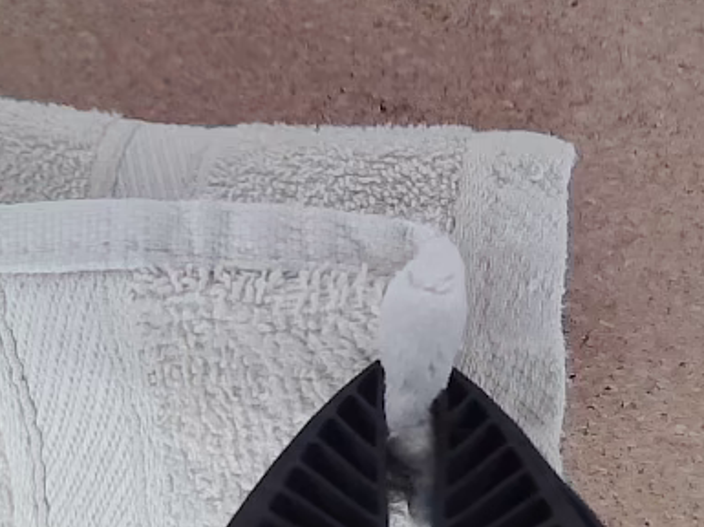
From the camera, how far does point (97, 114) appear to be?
0.207 m

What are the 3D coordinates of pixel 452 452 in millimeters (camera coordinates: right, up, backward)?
(13, -25, -133)

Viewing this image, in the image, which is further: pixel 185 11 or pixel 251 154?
pixel 185 11

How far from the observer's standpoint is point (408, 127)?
20.4 cm

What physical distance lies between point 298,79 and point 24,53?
0.221 ft

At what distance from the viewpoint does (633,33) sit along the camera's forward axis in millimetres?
208

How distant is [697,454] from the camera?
7.63 inches

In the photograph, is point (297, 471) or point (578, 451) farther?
point (578, 451)

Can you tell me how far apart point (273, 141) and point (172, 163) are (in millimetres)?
21

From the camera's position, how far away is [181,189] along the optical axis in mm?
191

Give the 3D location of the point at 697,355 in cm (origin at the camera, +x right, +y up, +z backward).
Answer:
(7.0, -1.9, -19.7)

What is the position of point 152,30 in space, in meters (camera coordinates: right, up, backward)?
(-0.046, 0.052, -0.218)

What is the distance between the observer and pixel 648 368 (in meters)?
0.197

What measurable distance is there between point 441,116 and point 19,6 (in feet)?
0.346

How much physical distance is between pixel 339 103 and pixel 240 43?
0.027 metres

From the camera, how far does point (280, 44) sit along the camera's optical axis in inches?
8.44

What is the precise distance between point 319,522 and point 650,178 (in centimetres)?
11.9

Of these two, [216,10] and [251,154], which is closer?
[251,154]

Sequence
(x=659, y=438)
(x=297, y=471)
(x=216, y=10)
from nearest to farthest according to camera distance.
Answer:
(x=297, y=471), (x=659, y=438), (x=216, y=10)

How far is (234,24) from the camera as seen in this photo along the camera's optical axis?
21.6 cm

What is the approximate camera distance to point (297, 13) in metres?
0.215

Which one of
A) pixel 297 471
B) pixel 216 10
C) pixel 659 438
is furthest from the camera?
pixel 216 10

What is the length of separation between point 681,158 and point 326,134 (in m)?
0.074
